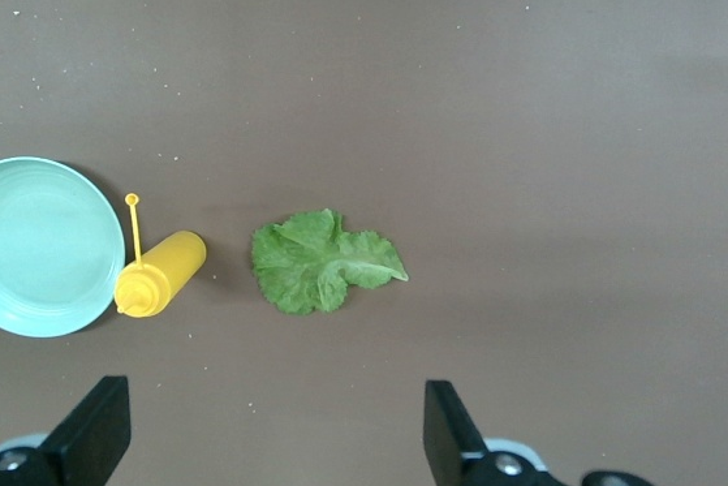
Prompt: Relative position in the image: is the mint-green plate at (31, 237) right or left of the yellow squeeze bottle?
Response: Left

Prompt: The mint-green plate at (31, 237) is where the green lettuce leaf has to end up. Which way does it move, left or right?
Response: Left

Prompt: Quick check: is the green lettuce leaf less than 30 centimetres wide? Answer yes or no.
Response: Yes

